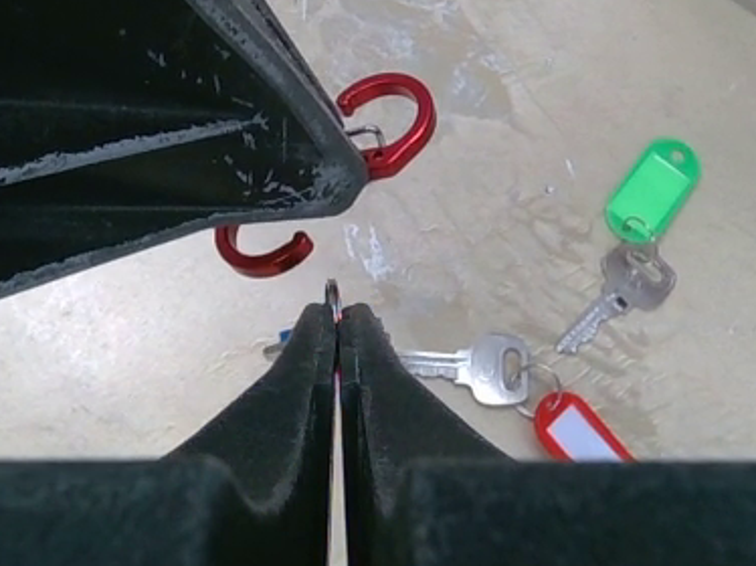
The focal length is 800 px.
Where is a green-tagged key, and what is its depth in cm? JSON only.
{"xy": [659, 182], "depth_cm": 29.6}
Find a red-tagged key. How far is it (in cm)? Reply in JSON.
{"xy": [569, 427], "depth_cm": 26.2}
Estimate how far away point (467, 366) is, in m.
0.272
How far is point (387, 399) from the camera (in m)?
0.096
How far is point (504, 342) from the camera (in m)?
0.275
